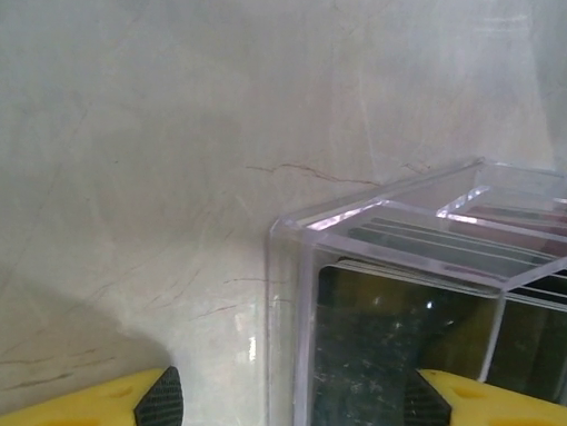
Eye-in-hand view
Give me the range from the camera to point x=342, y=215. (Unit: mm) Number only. 113
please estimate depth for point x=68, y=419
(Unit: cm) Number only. 7
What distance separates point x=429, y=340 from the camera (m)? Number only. 0.09
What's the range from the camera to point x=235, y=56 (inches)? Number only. 3
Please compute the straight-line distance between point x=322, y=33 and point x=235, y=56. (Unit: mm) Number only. 23
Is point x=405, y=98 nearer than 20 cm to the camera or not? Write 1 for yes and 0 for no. 1
